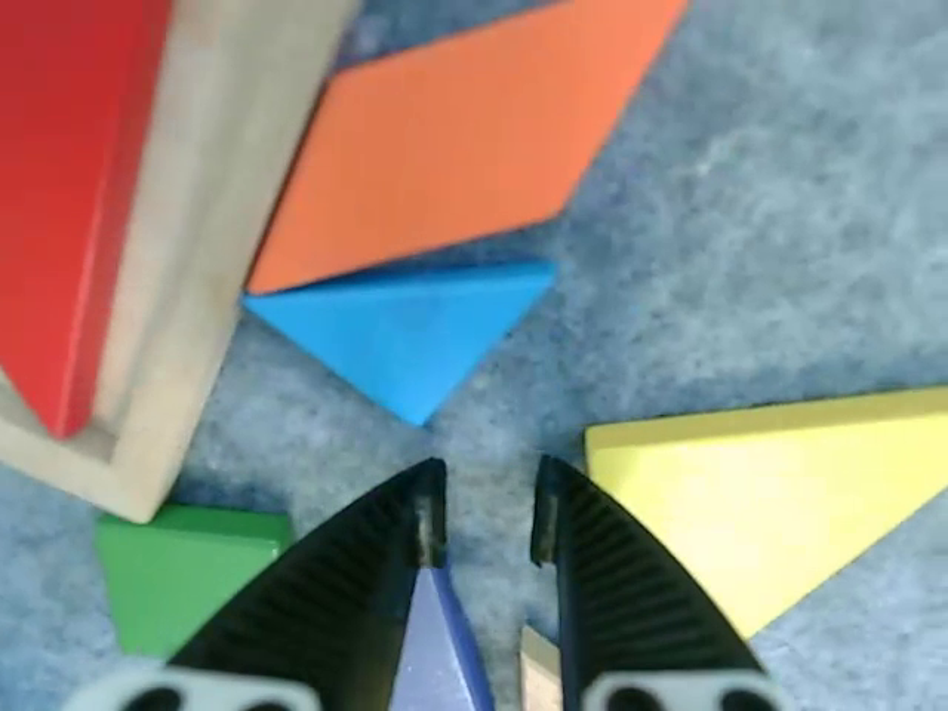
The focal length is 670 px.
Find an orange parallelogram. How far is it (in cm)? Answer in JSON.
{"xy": [455, 139], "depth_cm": 8.8}
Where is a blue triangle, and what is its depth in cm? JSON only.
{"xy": [403, 336], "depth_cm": 10.2}
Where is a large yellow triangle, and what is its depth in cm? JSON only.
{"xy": [765, 496], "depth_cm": 11.3}
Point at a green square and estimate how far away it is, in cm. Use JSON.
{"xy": [175, 566], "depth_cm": 12.7}
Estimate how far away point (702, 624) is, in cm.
8.3
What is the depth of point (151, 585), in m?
0.129
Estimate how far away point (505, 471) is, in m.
0.123
